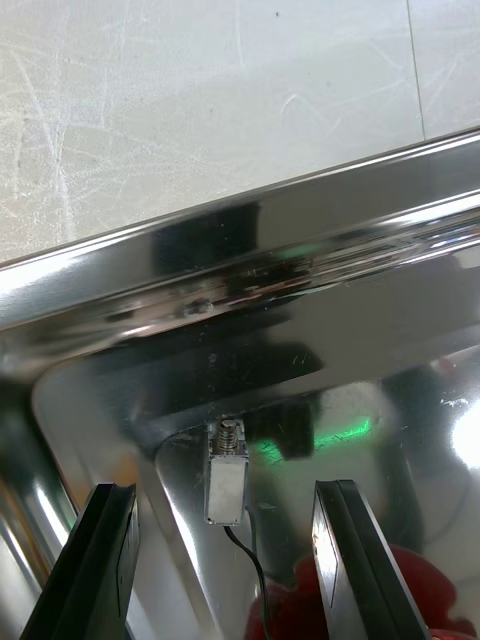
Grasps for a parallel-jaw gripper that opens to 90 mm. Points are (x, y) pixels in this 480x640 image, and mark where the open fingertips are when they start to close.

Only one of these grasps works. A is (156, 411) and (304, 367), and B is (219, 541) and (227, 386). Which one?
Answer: B

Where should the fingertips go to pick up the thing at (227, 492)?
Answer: [[166, 468], [281, 467]]

